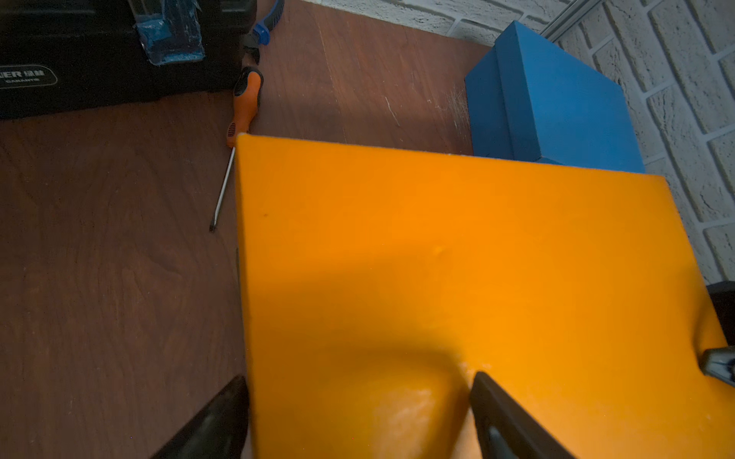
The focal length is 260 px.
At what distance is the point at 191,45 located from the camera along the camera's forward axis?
0.765ft

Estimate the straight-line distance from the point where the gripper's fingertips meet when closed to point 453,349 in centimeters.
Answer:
3.7

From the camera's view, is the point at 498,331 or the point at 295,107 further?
the point at 295,107

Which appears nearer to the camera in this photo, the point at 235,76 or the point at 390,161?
the point at 390,161

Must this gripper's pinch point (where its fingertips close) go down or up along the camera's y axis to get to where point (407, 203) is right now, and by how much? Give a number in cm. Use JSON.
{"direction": "up", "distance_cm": 6.2}

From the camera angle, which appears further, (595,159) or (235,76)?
(595,159)

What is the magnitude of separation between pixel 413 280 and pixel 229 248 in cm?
25.2

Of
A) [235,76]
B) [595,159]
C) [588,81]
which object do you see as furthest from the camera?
[588,81]

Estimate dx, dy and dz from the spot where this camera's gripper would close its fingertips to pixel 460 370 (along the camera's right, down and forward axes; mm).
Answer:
(38, 0, 6)

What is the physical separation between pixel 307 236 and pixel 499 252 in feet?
0.287

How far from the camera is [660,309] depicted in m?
0.153

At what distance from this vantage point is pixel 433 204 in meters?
0.112

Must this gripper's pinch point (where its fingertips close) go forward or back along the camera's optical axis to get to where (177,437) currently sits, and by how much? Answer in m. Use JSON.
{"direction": "back", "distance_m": 0.030}

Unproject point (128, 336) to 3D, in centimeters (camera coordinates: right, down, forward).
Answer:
(-21.7, 8.8, 23.7)

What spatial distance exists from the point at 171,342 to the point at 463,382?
0.272 m

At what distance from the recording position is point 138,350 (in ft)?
0.778

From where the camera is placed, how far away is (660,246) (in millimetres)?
171

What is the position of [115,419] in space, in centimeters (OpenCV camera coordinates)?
(-21.4, 15.0, 22.1)

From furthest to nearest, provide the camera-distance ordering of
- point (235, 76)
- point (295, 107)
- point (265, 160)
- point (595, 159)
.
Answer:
point (595, 159), point (295, 107), point (235, 76), point (265, 160)

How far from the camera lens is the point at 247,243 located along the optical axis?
0.276 feet

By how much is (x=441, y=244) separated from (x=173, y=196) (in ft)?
0.961

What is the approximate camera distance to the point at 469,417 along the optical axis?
9.9cm

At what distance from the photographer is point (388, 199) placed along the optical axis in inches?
4.11

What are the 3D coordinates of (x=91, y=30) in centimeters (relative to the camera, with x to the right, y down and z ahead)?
(-20.2, -14.2, 19.2)

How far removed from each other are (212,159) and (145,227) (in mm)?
96

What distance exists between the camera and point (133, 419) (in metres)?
0.226

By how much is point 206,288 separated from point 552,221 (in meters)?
0.302
